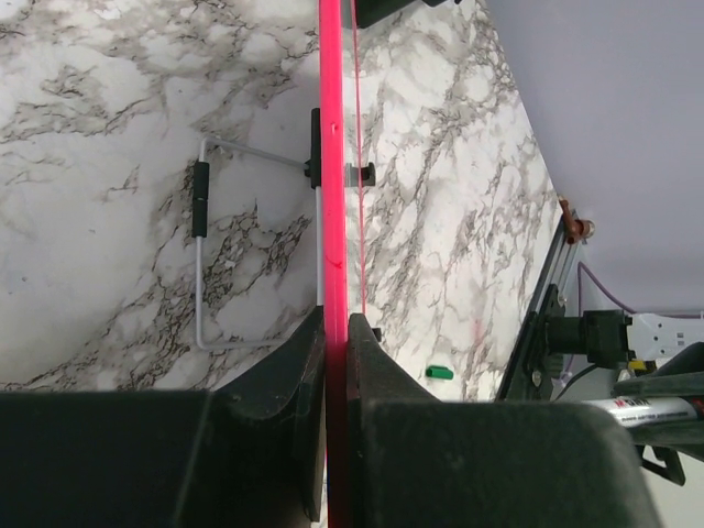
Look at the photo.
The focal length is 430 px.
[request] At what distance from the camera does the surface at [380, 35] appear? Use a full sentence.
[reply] Along the camera's viewing axis, the surface at [380, 35] is 481 millimetres out.
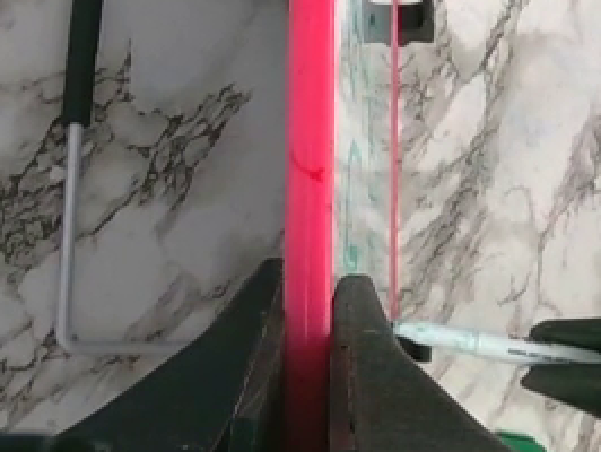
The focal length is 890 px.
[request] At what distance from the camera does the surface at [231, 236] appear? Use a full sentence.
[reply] Along the camera's viewing axis, the surface at [231, 236] is 359 millimetres out.
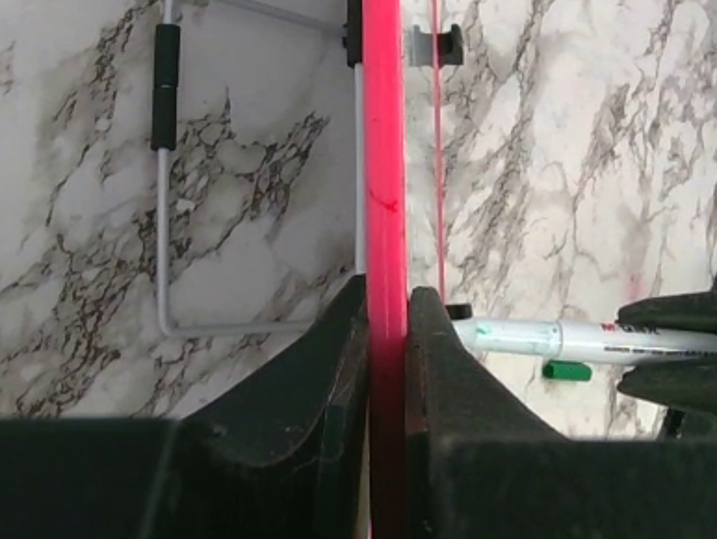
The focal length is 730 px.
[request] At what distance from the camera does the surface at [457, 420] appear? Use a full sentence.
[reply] Along the camera's viewing axis, the surface at [457, 420] is 82 millimetres out.
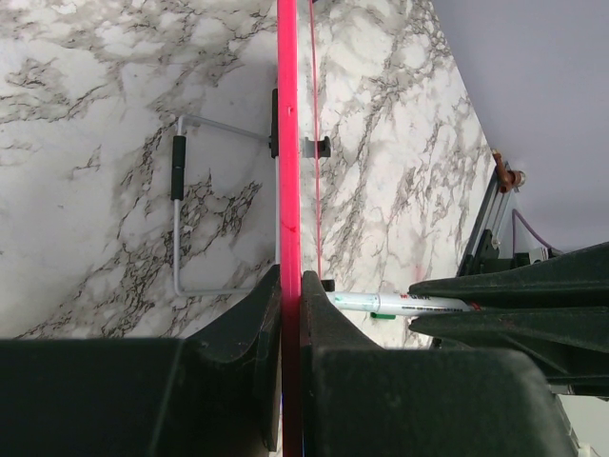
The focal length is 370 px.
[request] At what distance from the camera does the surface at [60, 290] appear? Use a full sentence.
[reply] Along the camera's viewing axis, the surface at [60, 290] is 249 millimetres out.
